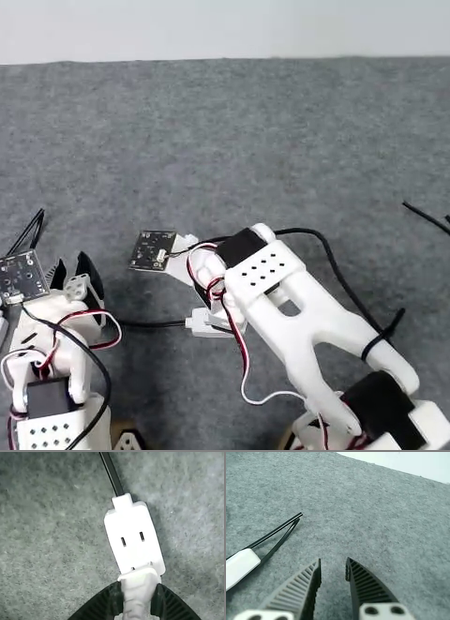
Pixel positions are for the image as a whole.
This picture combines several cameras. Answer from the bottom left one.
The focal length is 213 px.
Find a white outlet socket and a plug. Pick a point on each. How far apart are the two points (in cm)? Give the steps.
White outlet socket: at (132, 540), depth ≈ 13.7 cm
Plug: at (137, 590), depth ≈ 12.5 cm
Gap in the image plane ≈ 3.1 cm
Depth gap = 13.7 − 12.5 = 1.2 cm
Total distance = √(gap in the image plane² + depth gap²) = √(3.1² + 1.2²) = 3.3 cm
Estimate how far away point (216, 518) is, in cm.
14.6
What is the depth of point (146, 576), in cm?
12.8
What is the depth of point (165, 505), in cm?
14.2
